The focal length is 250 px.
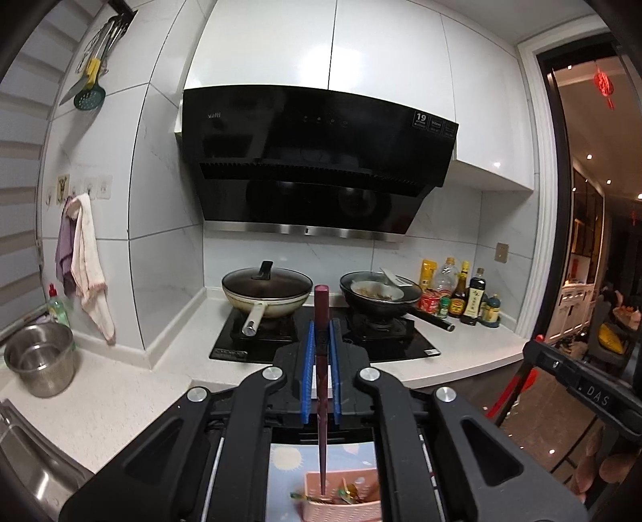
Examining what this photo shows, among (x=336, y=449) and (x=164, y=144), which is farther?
(x=164, y=144)

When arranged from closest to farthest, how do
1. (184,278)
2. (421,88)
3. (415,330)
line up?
1. (421,88)
2. (184,278)
3. (415,330)

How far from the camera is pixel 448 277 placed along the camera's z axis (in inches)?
45.21

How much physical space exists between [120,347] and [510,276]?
157.4 centimetres

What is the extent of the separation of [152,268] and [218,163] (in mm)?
406

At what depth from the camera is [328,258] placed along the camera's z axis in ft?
3.708

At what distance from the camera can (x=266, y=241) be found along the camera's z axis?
3.532ft

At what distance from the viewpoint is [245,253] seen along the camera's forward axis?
1076 millimetres

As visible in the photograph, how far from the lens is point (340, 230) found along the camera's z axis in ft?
3.412

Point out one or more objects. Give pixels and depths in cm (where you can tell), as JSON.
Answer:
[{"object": "spotted cloth", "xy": [280, 461], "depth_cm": 38.1}, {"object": "dark maroon chopstick", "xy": [321, 401]}, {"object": "pink basket", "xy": [341, 508]}]

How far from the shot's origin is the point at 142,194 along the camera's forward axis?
491mm

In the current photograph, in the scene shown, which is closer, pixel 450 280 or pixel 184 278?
pixel 184 278

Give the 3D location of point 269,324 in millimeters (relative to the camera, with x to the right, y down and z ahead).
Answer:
(-185, 224, 844)

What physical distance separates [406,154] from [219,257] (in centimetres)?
88.1

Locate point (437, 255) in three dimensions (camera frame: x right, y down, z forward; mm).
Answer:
(618, -29, 1204)

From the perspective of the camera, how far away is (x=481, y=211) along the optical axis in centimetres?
118.6

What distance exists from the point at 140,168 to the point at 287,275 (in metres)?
0.610

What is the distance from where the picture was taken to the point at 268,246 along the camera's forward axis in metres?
1.084
